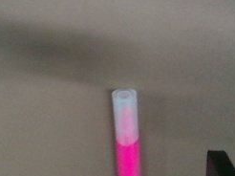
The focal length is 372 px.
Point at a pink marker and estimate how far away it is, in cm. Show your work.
Location: (129, 168)
Endpoints: (117, 168), (141, 167)
Apparent size = √((141 − 117)² + (168 − 167)²) = 24 px
True size ≈ 1.7 cm
Distance from the camera = focal length × true size / apparent size = 372 × 1.7 / 24 = 26.3 cm
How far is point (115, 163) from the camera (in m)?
0.267
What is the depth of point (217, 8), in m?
0.221
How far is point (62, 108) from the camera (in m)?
0.250
